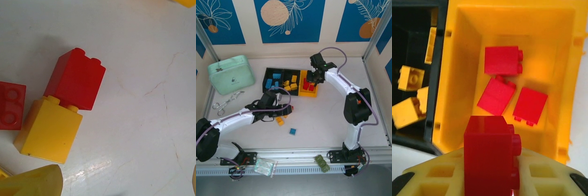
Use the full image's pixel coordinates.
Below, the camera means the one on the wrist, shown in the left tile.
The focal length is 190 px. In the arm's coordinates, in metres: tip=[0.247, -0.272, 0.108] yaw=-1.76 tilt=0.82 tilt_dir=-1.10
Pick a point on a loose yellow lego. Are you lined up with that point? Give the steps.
Loose yellow lego: at (48, 130)
Going straight down, the gripper lands at: (61, 146)
Gap right in the image ≈ -0.021 m
Gap up in the image ≈ 0.018 m
Image right, in the arm's axes = (cos(yaw), sin(yaw)) = (cos(-1.76), sin(-1.76)) = (-0.188, -0.982)
Image up, in the arm's axes = (-sin(yaw), cos(yaw)) = (0.982, -0.188)
Move = gap right × image right + gap up × image up = -0.021 × (-0.188, -0.982) + 0.018 × (0.982, -0.188) = (0.022, 0.017) m
Target = tip + move = (0.247, -0.272) + (0.022, 0.017) = (0.269, -0.255) m
Length of the move = √(0.022² + 0.017²) = 0.028 m
Lined up (within 0.02 m)? 0.028 ≥ 0.02, so no
